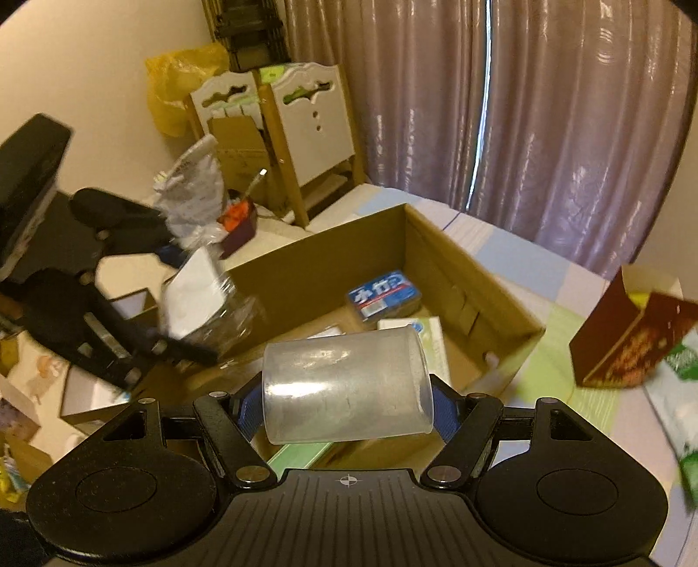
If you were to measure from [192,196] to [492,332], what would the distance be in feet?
3.267

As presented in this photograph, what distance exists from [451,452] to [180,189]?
1089 millimetres

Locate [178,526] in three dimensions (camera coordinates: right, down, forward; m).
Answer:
(-0.027, 0.036, 0.037)

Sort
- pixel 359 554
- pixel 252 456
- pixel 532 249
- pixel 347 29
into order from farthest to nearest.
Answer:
pixel 347 29 > pixel 532 249 > pixel 252 456 > pixel 359 554

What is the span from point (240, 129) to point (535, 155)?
43.76 inches

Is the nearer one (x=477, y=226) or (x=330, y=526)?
(x=330, y=526)

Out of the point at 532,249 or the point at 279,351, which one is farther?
the point at 532,249

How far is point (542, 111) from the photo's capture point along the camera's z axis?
91.7 centimetres

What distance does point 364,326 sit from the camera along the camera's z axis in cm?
38.3

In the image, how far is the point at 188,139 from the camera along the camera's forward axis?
1.245 m

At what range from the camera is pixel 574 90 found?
30.75 inches

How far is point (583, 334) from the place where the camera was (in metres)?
0.318

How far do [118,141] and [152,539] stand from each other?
5.073 ft

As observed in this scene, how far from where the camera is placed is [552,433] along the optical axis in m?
0.071

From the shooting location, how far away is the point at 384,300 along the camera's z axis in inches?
15.21

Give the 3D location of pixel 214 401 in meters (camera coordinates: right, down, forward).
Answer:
(-0.040, 0.030, 0.089)

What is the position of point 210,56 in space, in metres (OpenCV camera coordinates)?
(-0.577, -1.033, 0.984)

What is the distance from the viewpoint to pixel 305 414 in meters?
0.112

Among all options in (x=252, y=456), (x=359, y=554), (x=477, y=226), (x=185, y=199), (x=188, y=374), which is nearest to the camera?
(x=359, y=554)

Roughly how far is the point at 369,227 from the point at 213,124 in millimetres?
916

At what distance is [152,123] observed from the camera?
109.0cm

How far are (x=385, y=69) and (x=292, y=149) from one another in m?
0.682

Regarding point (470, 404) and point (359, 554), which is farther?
point (470, 404)
